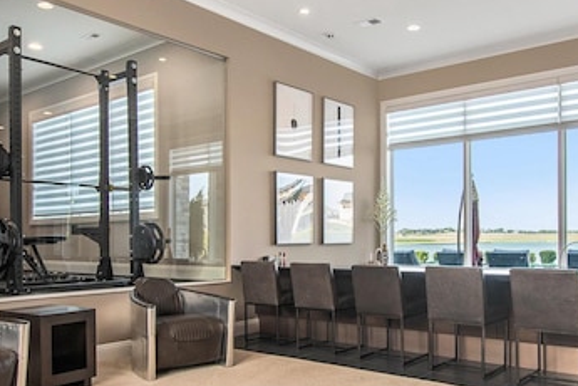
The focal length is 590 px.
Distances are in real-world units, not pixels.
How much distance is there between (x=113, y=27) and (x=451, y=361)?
446cm

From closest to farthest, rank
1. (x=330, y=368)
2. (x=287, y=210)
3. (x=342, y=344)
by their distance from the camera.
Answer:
1. (x=330, y=368)
2. (x=342, y=344)
3. (x=287, y=210)

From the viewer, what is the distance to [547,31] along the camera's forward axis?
24.1 ft

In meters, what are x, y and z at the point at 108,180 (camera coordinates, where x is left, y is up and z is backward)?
(1.92, 0.12, -6.39)

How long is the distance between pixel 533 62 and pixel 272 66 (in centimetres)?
332

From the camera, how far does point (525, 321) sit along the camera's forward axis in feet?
14.5

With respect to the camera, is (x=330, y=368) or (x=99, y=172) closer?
(x=330, y=368)

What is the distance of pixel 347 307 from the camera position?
5801 millimetres

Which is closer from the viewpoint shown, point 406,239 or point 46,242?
point 46,242

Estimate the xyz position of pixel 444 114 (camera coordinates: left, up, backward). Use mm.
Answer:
(-2211, 1090, -8445)

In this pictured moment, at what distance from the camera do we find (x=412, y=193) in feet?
28.7

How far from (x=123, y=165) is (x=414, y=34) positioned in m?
3.89

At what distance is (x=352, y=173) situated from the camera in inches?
335

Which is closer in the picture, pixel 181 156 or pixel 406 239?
pixel 181 156

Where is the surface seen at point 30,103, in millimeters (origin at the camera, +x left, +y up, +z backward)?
(2487, 852, -5892)

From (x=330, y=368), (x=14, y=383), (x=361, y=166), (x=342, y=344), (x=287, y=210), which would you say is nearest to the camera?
(x=14, y=383)

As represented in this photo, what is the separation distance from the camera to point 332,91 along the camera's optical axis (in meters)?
8.23

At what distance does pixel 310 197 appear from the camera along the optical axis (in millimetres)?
7747

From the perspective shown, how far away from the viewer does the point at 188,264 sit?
673cm

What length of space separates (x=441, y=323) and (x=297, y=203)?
2616 mm

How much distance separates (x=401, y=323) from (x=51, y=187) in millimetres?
3729

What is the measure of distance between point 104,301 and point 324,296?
2068mm

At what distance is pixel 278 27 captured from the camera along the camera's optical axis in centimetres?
733
